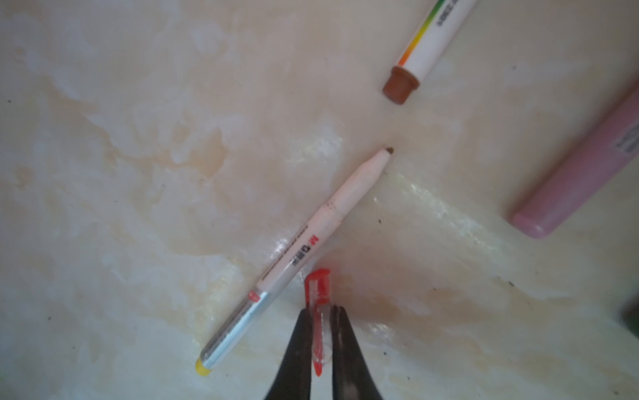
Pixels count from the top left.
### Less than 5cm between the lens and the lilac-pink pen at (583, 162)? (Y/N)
N

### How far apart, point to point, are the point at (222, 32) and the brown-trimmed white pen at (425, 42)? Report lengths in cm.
7.6

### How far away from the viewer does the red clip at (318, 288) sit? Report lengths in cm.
9.7

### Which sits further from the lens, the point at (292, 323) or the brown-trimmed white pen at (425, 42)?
point at (292, 323)

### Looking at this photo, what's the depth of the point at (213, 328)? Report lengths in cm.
11.8

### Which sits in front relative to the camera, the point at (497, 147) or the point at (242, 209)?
point at (497, 147)

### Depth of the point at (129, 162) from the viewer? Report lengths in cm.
10.8

